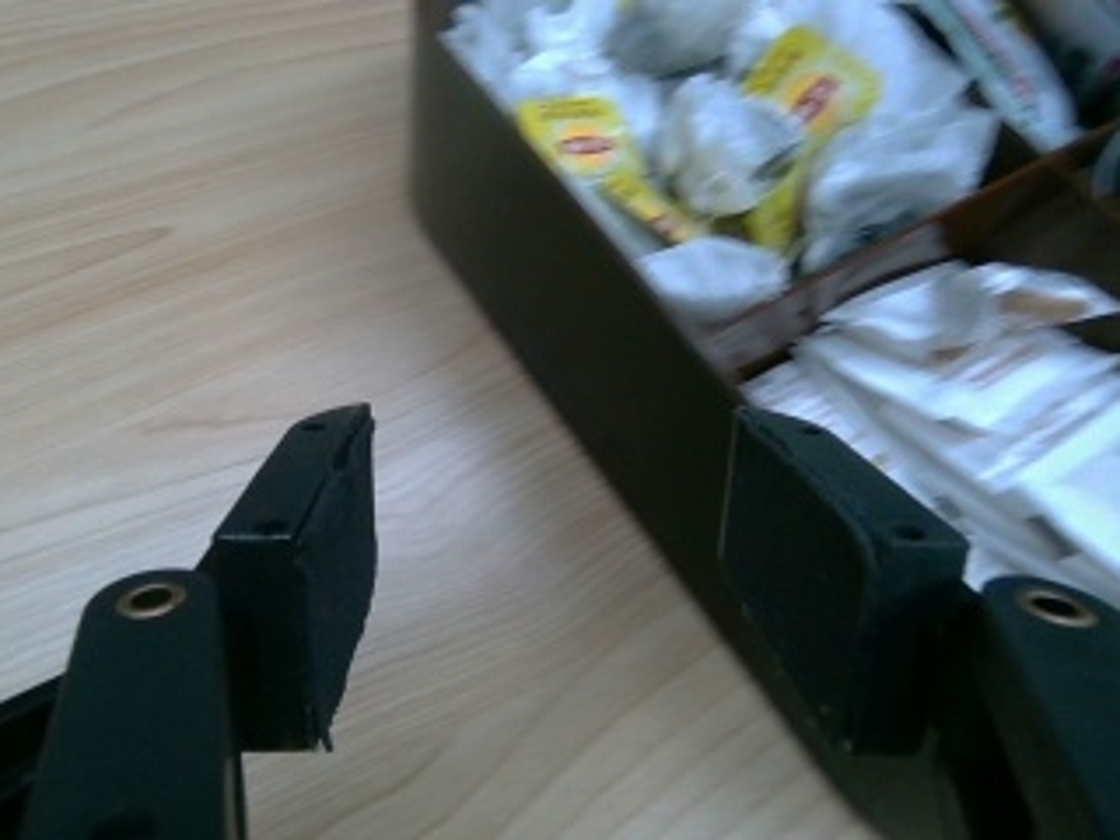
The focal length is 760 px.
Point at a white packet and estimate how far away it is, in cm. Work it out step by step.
Pixel: (715, 274)
Edges: (702, 240), (728, 317)
Apparent size = √((728 − 702)² + (317 − 240)²) = 81 px
Actual size ≈ 1.6 cm
Depth = focal length × actual size / apparent size = 760 × 1.6 / 81 = 15.0 cm
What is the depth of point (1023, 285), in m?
0.17
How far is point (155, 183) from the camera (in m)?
0.22
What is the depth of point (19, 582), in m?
0.16
